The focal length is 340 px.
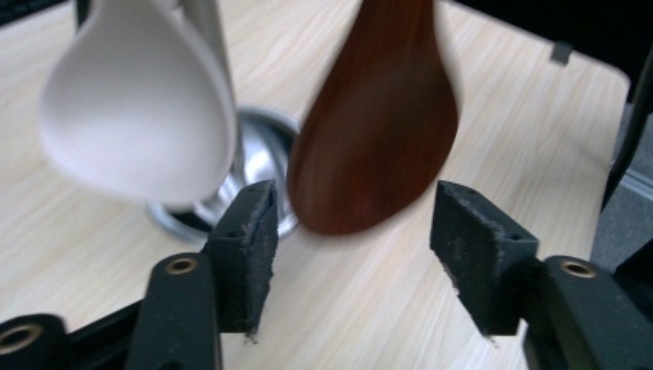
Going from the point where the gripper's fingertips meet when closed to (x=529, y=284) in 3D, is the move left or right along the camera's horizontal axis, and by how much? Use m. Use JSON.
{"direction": "right", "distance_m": 0.035}

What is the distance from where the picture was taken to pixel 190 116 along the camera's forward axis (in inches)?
5.61

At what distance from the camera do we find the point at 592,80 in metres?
0.40

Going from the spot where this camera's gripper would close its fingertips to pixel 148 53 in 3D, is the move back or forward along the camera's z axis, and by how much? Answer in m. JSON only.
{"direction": "forward", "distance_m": 0.019}

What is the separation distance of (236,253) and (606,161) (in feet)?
1.31

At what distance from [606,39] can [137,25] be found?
1498 millimetres

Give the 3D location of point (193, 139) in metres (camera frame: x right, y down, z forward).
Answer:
(-0.057, -0.020, 0.144)

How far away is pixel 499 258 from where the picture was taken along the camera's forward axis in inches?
2.83

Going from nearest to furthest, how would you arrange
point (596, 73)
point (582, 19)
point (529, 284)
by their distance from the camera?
point (529, 284) < point (596, 73) < point (582, 19)

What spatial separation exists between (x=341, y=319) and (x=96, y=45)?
0.20 meters

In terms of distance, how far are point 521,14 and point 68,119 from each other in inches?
59.04

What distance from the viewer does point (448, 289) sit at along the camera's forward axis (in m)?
0.24

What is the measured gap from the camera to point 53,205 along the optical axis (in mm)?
252

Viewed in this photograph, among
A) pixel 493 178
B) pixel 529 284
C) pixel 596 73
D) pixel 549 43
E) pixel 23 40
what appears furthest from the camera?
pixel 549 43

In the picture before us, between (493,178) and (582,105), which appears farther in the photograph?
(582,105)

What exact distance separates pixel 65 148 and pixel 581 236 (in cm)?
35.8

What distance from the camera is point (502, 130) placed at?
34.3 centimetres

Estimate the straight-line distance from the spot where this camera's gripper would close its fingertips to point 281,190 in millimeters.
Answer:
167

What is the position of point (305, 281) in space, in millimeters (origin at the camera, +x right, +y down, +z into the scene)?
(-15, 68, 237)

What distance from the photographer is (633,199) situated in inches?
44.72

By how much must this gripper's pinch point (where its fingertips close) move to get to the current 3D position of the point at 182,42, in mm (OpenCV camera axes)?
(-65, -62, 14)

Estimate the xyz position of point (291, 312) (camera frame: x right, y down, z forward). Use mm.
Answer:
(-23, 85, 224)

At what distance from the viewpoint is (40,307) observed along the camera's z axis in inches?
8.29

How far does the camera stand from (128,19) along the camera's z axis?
0.12 metres

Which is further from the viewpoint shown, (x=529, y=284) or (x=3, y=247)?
(x=3, y=247)

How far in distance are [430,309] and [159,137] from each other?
0.662 ft

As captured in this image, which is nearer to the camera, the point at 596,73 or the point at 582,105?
the point at 582,105
